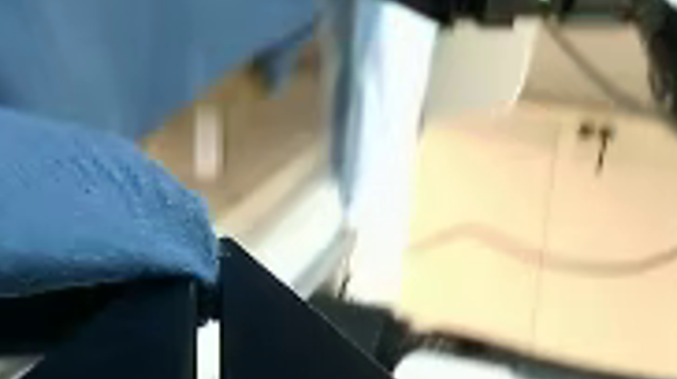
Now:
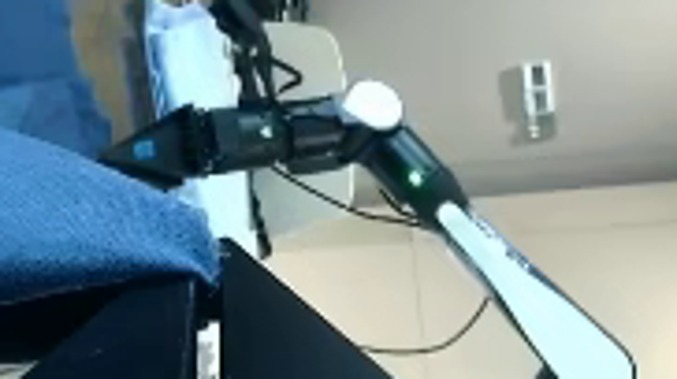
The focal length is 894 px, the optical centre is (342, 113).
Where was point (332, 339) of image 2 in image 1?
on the gripper
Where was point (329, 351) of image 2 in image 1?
on the gripper
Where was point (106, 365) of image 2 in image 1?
on the gripper
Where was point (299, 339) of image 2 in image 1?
on the gripper
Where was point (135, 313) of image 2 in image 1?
on the gripper
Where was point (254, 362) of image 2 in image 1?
on the gripper
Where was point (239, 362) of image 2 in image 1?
on the gripper
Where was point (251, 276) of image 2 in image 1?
on the gripper
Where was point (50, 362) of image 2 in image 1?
on the gripper
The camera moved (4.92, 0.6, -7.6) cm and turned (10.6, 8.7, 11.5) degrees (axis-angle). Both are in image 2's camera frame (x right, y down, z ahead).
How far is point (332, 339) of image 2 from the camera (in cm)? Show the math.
In image 1: it moves with the camera, so can't triangulate
Estimated depth ≈ 11.8 cm
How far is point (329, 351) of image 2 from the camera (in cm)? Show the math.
In image 1: it moves with the camera, so can't triangulate
Estimated depth ≈ 11.4 cm
